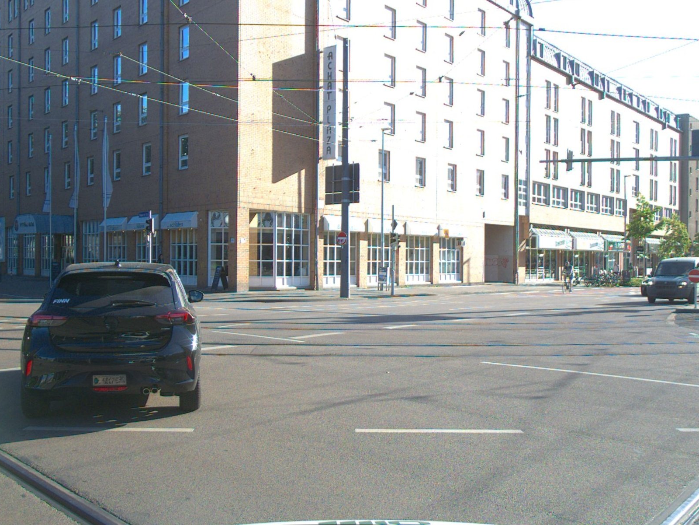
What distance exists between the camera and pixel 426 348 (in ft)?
40.4

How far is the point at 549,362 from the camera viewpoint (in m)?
10.6

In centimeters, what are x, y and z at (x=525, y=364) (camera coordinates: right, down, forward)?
(258, 142, 1043)

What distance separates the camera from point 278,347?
12583 millimetres

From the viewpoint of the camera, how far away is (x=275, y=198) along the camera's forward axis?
35423mm

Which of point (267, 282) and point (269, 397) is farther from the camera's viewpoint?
point (267, 282)

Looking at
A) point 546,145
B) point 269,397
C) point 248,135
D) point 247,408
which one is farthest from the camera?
point 546,145

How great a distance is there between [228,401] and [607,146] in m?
70.0

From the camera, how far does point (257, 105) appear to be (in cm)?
3441

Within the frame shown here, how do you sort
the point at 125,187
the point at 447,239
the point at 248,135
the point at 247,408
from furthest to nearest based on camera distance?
the point at 447,239 → the point at 125,187 → the point at 248,135 → the point at 247,408

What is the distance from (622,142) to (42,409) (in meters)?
76.0

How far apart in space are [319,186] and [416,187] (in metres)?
9.31

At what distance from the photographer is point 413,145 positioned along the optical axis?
44689 mm

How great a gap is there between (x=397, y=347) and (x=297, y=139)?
25.6m

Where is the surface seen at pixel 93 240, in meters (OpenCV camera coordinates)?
(-16.85, -1.39, 46.16)

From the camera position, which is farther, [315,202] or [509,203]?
[509,203]

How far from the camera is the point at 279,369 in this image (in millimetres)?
10038

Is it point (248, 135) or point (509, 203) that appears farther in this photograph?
point (509, 203)

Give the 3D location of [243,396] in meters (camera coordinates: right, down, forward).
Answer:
(-1.21, 1.45, 8.00)

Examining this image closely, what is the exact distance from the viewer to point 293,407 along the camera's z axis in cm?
738

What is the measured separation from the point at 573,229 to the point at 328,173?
123 feet

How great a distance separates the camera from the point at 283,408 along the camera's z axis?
7352 millimetres

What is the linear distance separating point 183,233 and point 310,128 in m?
8.67
